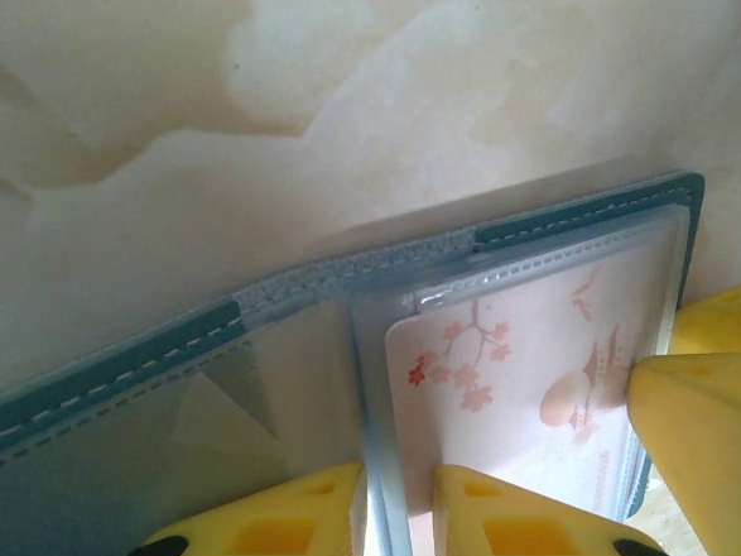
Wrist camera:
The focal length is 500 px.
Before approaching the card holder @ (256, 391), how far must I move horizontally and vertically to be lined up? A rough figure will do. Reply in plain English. 22 millimeters to the left and 27 millimeters up, roughly.
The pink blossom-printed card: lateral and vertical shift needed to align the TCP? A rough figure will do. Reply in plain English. The offset is 20 millimeters to the right and 20 millimeters up.
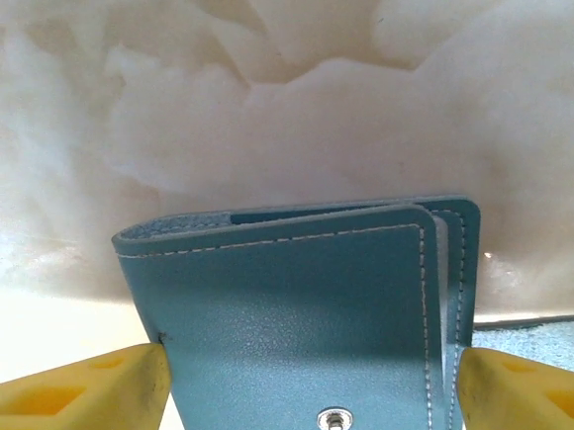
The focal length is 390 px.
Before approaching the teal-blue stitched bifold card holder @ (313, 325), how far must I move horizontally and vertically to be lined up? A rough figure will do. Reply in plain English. 0 millimeters to the left and 14 millimeters up, roughly.
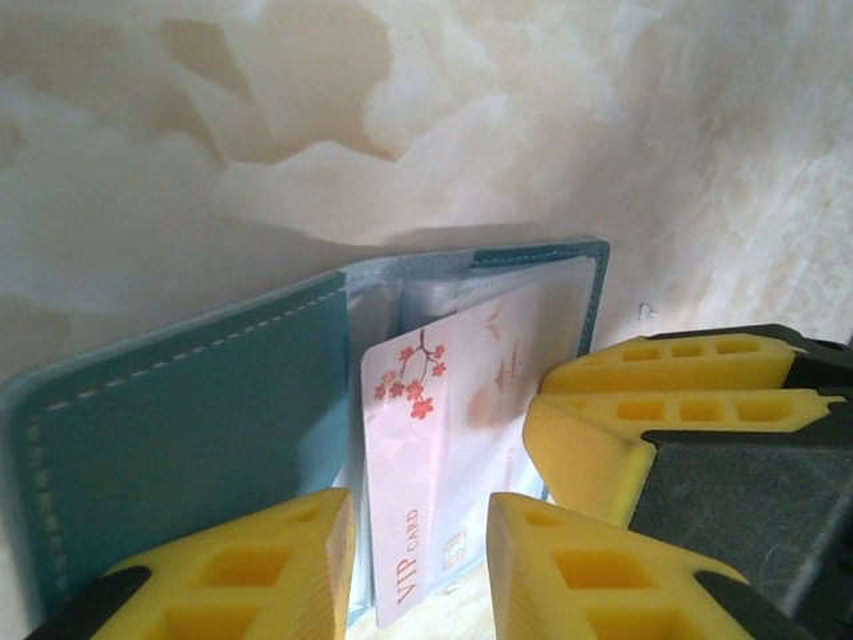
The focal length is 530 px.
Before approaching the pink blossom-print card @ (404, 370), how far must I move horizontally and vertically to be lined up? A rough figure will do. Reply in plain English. 4 millimeters to the left and 15 millimeters up, roughly.
